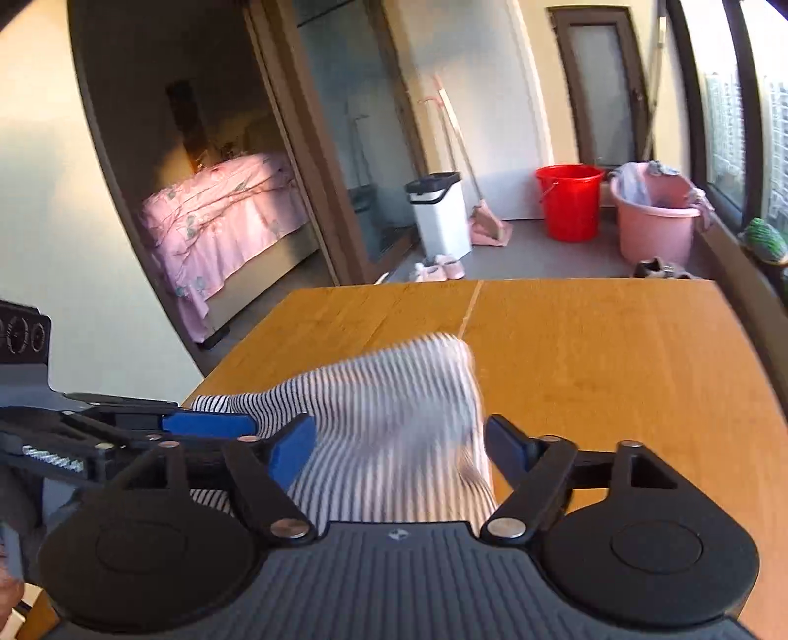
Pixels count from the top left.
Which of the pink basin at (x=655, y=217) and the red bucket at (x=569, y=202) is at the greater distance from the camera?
The red bucket.
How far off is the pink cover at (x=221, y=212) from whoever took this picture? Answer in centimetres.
About 147.1 centimetres.
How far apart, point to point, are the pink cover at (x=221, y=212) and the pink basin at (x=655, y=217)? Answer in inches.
About 70.9 inches.
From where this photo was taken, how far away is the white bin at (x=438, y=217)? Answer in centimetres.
About 152.5 centimetres.
